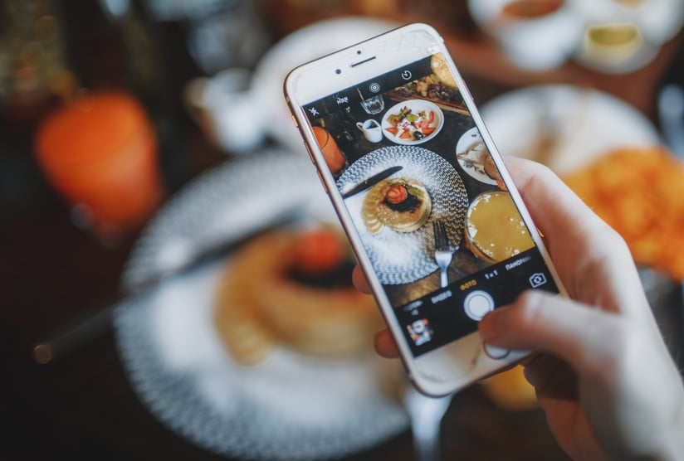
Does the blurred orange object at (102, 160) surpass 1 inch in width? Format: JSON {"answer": true}
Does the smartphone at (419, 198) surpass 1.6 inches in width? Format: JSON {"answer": true}
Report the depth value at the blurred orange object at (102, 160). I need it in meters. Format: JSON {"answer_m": 0.471}
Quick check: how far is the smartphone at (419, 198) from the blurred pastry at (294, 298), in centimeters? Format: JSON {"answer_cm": 17.3}
